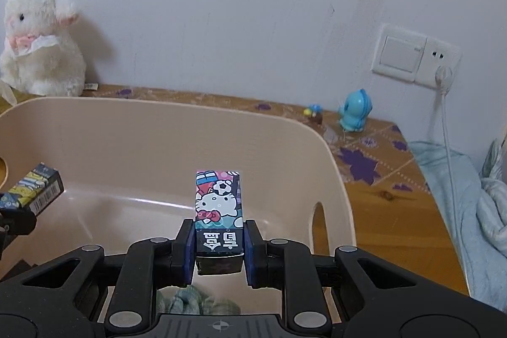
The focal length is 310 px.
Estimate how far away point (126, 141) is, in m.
0.29
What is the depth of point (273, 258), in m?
0.10
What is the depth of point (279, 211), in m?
0.30
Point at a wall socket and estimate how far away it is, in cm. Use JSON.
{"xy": [438, 53], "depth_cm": 43.3}
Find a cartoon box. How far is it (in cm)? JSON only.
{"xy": [219, 221], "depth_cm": 13.5}
